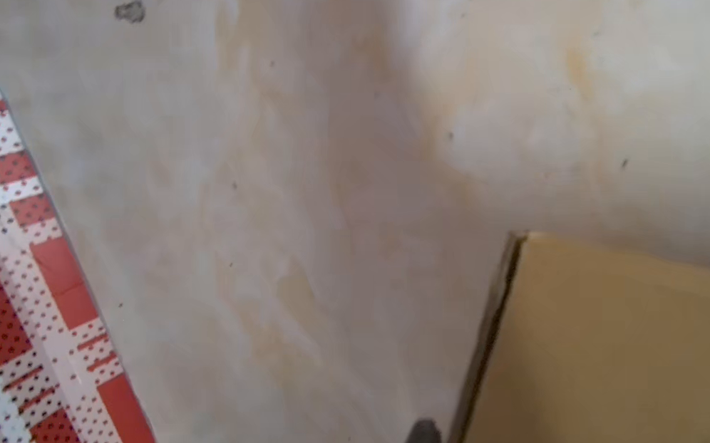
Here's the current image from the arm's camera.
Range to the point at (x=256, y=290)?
267 millimetres.
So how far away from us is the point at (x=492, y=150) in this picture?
153 millimetres.
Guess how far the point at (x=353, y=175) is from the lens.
197 millimetres.
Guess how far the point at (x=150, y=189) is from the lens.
291 millimetres.
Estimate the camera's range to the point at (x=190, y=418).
367 millimetres.
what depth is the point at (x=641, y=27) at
111 millimetres.
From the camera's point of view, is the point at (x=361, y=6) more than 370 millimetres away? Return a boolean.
False
